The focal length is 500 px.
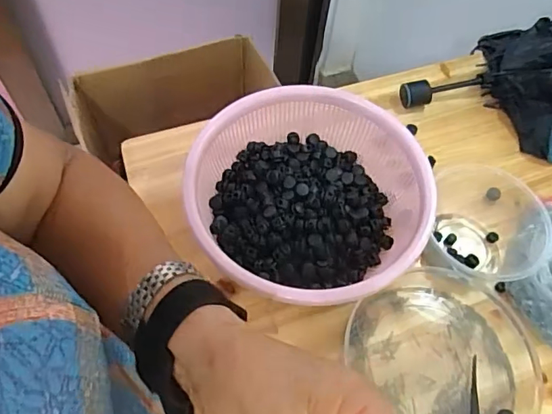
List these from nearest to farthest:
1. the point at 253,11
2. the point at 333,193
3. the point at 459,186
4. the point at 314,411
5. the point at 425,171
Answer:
the point at 314,411 → the point at 425,171 → the point at 333,193 → the point at 459,186 → the point at 253,11

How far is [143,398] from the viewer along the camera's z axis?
34.7 centimetres

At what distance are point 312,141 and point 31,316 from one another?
1.672 feet

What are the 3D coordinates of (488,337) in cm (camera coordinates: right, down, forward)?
(24.5, 15.0, 59.1)

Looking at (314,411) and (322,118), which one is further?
(322,118)

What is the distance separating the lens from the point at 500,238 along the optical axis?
0.66 meters

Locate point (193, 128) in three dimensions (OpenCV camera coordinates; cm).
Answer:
(-11.8, -11.4, 71.6)

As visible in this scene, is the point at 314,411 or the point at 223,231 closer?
the point at 314,411

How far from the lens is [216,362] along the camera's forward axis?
0.23 metres

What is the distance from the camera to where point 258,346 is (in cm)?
23.9

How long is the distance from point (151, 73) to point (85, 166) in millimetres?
1019

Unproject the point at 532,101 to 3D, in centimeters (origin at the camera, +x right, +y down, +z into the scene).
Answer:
(38.0, -15.8, 73.4)

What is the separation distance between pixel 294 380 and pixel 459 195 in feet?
1.76

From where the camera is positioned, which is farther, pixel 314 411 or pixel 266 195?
pixel 266 195

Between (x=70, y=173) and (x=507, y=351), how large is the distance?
20.09 inches

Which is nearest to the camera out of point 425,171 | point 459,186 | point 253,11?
point 425,171

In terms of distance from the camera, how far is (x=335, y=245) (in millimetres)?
594

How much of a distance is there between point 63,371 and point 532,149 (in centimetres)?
70.1

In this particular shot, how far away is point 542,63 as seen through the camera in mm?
723

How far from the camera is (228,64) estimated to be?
129.6 centimetres

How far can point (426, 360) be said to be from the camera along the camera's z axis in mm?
573

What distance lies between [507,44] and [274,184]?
1.497ft

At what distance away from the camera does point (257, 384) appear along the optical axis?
0.733 feet
